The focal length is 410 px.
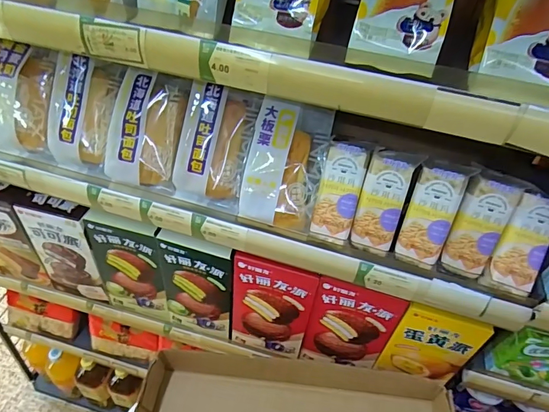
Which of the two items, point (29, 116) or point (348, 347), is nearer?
point (29, 116)

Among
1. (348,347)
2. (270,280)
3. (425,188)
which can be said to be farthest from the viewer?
(348,347)

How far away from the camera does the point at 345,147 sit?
0.458 m

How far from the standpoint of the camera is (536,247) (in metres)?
0.431

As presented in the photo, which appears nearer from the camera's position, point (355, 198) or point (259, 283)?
point (355, 198)

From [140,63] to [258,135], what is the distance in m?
0.144

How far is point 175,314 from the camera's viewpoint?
0.697 m

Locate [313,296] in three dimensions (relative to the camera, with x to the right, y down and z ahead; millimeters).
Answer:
(53, 123, 560)

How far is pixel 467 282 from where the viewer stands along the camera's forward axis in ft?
1.519

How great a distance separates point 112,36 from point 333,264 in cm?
34.0

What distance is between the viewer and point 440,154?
0.589 m

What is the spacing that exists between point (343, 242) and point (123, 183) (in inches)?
11.28

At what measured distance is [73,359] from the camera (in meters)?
0.987

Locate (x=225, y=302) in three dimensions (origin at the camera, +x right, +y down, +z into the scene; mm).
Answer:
(-74, 146, 624)

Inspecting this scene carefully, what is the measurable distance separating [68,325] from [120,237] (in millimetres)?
456

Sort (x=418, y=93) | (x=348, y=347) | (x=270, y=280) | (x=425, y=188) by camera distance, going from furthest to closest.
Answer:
(x=348, y=347) > (x=270, y=280) > (x=425, y=188) > (x=418, y=93)

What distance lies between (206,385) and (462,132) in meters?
0.500

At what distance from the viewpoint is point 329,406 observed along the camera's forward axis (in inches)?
23.80

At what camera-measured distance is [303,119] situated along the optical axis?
1.663 ft

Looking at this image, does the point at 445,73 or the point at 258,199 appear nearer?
the point at 445,73

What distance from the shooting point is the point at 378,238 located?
469 millimetres

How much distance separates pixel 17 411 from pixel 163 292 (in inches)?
35.56

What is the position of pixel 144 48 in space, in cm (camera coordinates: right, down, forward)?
(-12.8, -15.4, 40.4)
